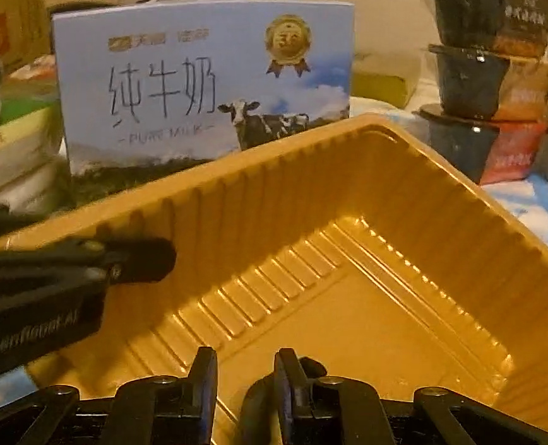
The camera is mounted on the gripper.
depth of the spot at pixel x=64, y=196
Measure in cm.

47.9 centimetres

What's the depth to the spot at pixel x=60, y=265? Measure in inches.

5.3 inches

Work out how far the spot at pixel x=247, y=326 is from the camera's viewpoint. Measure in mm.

243 millimetres

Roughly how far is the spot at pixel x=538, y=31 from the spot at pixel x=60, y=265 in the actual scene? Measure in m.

0.605 metres

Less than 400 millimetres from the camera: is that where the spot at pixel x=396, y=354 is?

yes

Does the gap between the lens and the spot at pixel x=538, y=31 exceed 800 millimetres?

no

